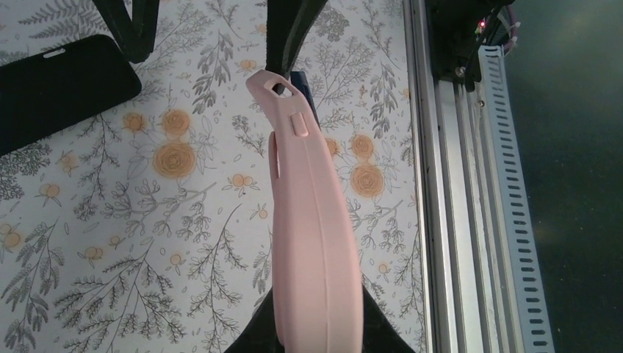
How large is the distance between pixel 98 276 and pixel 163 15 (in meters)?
0.28

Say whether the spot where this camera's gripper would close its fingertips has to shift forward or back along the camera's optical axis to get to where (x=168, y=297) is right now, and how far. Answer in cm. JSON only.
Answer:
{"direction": "forward", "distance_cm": 18.2}

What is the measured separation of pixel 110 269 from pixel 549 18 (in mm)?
707

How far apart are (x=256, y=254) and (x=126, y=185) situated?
0.452ft

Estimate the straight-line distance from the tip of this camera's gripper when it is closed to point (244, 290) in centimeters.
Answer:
22.0

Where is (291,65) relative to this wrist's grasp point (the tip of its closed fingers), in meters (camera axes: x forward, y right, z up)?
(0.066, -0.013, 0.090)

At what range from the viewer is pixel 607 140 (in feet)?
1.53

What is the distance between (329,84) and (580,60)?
1.437 feet

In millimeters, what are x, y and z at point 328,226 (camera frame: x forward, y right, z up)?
(65, 3, -10)

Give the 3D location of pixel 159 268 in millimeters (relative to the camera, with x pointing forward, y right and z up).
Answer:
(282, -137, -83)

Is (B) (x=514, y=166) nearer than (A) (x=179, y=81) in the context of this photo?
No

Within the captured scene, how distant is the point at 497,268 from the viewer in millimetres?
357

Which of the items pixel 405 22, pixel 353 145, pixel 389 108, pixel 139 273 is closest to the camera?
pixel 139 273

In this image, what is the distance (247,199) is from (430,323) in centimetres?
22.6

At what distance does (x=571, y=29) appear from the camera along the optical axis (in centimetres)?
52.7

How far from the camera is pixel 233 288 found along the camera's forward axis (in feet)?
0.96

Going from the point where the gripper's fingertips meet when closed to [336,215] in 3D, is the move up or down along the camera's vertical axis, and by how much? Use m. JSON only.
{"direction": "up", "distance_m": 0.026}

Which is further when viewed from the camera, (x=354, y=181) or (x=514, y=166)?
(x=514, y=166)

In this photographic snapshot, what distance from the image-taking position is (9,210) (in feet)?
0.88

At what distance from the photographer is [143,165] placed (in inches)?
11.98

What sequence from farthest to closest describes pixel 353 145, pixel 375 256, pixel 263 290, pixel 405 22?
pixel 405 22, pixel 353 145, pixel 375 256, pixel 263 290

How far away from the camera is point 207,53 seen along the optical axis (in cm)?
35.6

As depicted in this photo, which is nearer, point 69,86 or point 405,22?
point 69,86

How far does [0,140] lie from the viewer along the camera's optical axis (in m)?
0.28

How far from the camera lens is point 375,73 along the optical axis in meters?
0.40

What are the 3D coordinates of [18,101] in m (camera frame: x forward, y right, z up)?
(0.292, -0.272, 0.069)

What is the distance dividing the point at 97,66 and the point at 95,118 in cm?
5.6
